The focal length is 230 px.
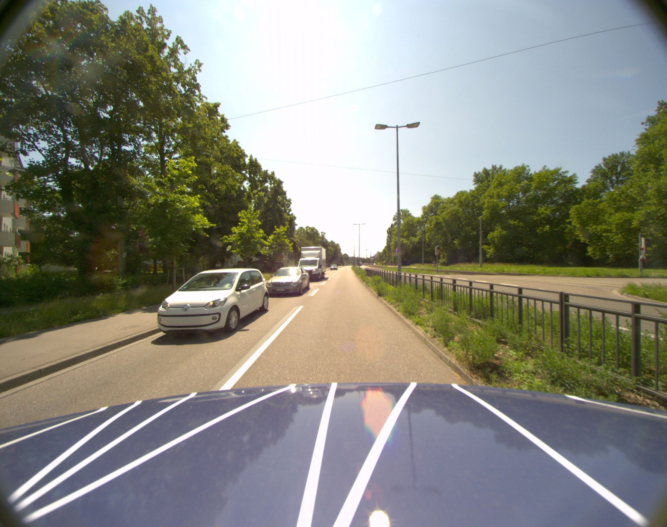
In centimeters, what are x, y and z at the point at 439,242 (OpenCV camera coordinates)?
(2945, -671, 6576)

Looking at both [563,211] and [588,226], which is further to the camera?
[563,211]

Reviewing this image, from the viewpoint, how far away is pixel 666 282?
15.4 m

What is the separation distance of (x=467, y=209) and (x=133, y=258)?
265ft

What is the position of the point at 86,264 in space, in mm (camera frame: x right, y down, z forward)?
(-11669, -70, 11020)

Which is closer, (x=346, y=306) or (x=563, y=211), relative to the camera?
(x=346, y=306)

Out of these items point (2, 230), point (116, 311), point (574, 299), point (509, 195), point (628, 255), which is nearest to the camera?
point (116, 311)

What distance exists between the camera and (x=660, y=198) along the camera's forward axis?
90.4 ft

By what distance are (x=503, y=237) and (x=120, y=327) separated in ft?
203

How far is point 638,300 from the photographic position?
9235 mm

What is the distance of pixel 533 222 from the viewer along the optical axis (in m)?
51.2

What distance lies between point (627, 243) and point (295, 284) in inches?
1789

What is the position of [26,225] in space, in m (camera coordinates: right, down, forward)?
(-34.40, -4.56, 26.13)

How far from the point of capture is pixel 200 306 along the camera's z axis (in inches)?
202

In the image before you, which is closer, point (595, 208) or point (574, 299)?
point (574, 299)

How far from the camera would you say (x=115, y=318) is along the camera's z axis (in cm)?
710

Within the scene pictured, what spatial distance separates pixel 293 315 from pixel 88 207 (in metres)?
12.0

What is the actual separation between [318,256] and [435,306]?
17.0 meters

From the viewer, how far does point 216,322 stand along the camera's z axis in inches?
196

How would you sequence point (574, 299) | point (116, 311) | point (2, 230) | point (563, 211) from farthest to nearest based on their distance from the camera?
point (563, 211)
point (2, 230)
point (574, 299)
point (116, 311)

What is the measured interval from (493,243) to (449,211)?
1437 cm

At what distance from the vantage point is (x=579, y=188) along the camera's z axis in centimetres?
5166

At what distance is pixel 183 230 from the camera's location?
34.5 ft
